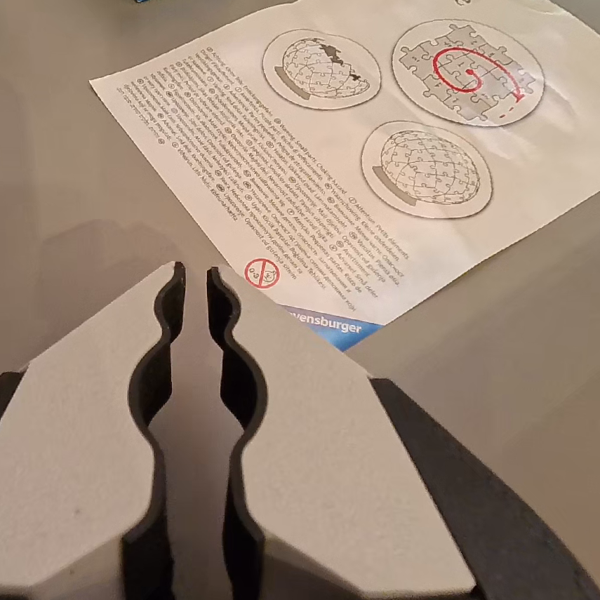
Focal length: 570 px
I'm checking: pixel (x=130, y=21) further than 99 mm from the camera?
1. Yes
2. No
1
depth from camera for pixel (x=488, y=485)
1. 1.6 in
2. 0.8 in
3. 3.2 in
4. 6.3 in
3
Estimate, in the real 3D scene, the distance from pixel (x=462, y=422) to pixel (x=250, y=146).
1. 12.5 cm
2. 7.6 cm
1
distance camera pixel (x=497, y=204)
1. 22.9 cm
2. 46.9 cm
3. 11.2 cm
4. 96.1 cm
1
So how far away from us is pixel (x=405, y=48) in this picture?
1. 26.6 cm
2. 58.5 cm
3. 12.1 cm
1
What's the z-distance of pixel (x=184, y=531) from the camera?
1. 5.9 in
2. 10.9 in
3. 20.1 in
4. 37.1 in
1
